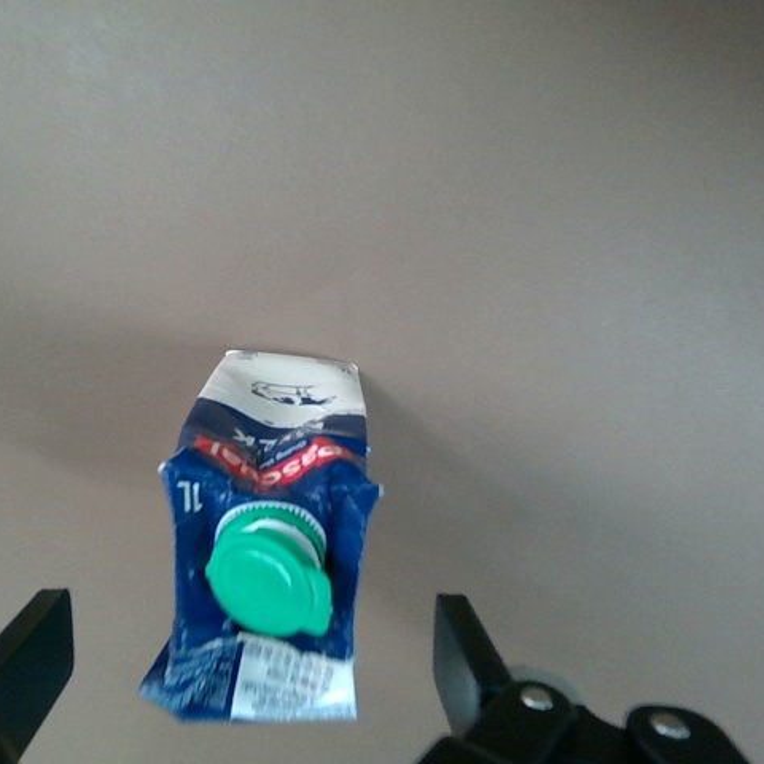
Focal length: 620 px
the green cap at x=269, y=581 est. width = 3.2 cm.
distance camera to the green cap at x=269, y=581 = 16.5 cm.
